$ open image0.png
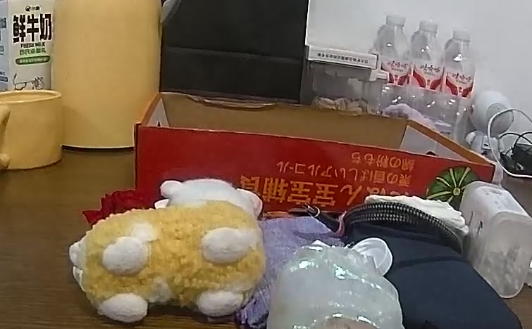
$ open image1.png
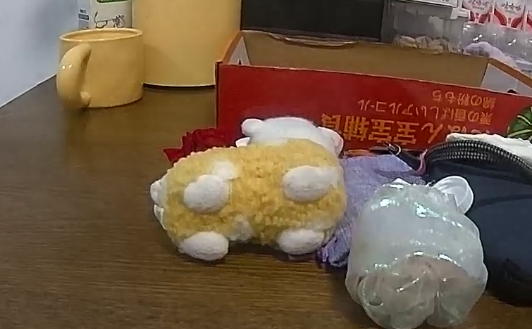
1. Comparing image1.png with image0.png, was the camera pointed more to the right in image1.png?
no
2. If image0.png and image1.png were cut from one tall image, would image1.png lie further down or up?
down
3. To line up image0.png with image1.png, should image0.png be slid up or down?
up
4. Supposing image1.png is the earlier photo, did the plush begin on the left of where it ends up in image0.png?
no
